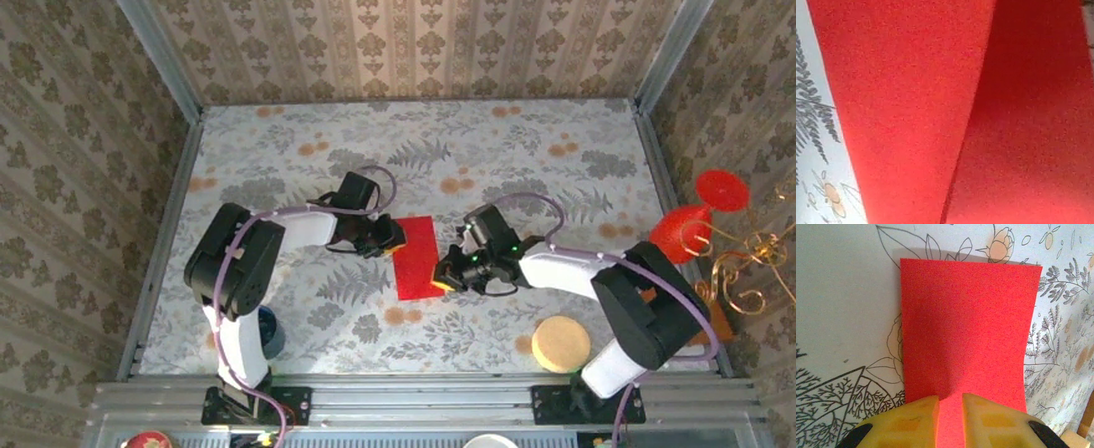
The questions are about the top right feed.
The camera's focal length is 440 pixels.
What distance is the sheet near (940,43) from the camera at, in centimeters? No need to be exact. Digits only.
11

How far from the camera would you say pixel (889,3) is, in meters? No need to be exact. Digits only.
0.12

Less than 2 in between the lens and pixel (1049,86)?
no

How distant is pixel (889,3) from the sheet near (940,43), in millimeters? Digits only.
20

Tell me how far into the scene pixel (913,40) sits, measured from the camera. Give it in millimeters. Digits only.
121

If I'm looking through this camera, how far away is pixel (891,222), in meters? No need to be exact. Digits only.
0.17

